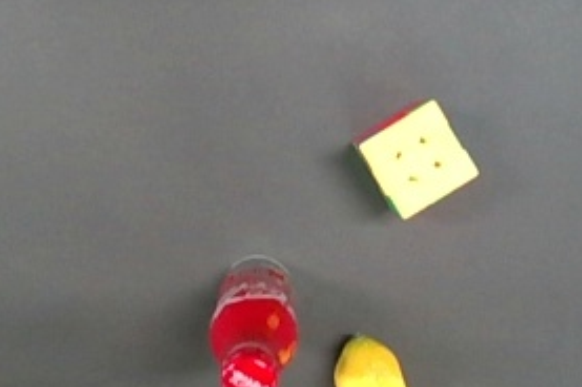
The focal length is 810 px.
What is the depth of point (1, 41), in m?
0.569
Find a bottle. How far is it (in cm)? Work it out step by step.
Location: (255, 327)
Opposite edges: (211, 332), (297, 332)
Size in pixels = 297 − 211 = 86 px
True size ≈ 5.1 cm
Distance from the camera = focal length × true size ÷ size in pixels = 810 × 5.1 ÷ 86 = 48.0 cm
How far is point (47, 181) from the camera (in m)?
0.579
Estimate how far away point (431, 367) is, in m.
0.585
